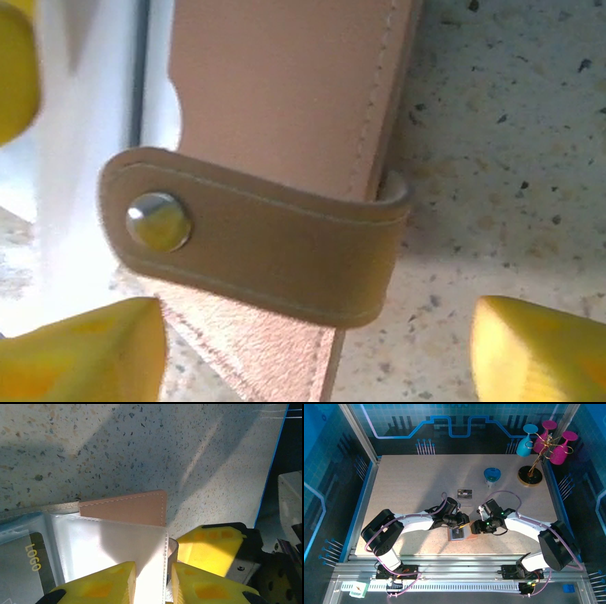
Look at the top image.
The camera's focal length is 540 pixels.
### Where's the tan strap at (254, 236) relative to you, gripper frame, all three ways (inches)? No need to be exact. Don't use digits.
left by zero inches / up by one inch / back by zero inches

